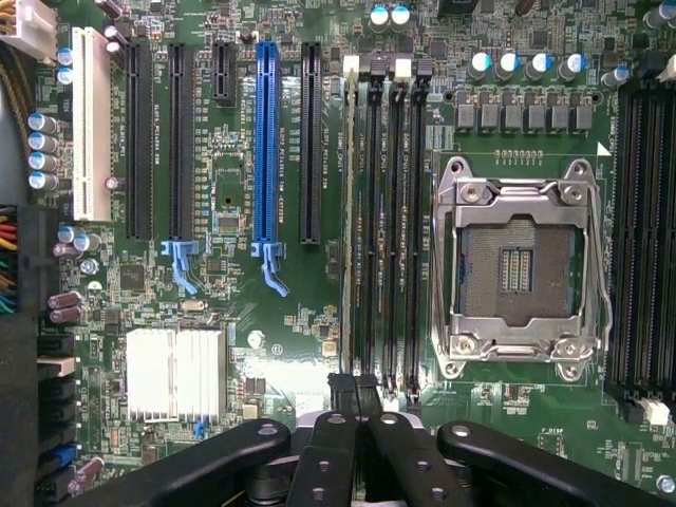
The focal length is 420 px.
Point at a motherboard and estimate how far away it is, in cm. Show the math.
Pixel: (303, 190)
Edges: (56, 248), (642, 248)
Size in pixels = 642 − 56 = 586 px
Physical size ≈ 27.1 cm
Depth = focal length × physical size / size in pixels = 420 × 27.1 / 586 = 19.4 cm
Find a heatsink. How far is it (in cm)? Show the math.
Pixel: (176, 372)
Edges: (127, 375), (225, 375)
Size in pixels = 225 − 127 = 98 px
Physical size ≈ 4.5 cm
Depth = focal length × physical size / size in pixels = 420 × 4.5 / 98 = 19.3 cm
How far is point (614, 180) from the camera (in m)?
0.190
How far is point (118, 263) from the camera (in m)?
0.202
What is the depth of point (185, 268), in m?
0.190
